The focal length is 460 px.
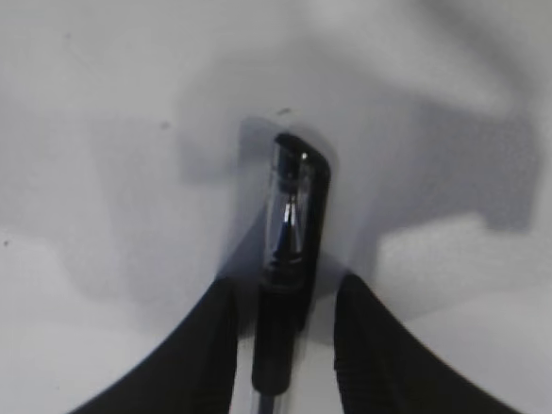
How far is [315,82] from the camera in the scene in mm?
97

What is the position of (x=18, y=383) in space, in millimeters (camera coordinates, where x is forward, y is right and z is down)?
(137, -74, 50)

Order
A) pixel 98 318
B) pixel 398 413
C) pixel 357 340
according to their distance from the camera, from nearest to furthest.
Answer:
pixel 398 413 → pixel 357 340 → pixel 98 318

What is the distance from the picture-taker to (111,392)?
0.236 ft

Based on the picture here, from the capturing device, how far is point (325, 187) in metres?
0.103

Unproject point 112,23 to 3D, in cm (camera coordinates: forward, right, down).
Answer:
(9.4, -3.3, -3.7)

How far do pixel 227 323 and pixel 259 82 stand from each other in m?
0.052

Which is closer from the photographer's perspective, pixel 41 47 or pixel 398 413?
pixel 398 413

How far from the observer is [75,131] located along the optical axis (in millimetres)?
104

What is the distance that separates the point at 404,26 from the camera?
0.092m

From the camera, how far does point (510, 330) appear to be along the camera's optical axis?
0.121 meters

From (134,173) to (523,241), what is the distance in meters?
0.093

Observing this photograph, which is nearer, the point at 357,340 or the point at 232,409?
the point at 357,340

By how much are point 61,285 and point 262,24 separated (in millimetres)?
82

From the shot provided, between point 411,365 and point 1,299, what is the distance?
0.105 meters

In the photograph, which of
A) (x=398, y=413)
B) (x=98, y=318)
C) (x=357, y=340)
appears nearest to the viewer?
(x=398, y=413)

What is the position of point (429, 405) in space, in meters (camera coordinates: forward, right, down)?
(0.067, 0.022, 0.028)

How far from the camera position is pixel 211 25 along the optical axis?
9.3 centimetres

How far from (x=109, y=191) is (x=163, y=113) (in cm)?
2.4

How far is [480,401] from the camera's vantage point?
6.8 cm

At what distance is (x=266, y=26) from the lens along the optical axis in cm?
9.3

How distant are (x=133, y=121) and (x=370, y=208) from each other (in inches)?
2.25

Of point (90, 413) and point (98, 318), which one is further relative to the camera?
point (98, 318)
